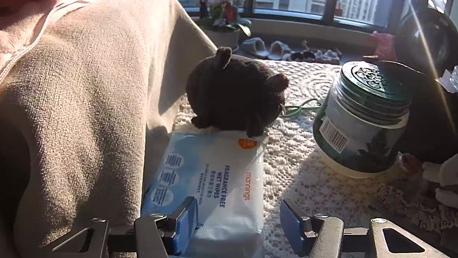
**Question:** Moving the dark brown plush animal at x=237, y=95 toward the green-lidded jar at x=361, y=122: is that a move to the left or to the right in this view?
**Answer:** Right

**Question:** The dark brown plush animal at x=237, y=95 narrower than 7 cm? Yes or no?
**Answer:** No

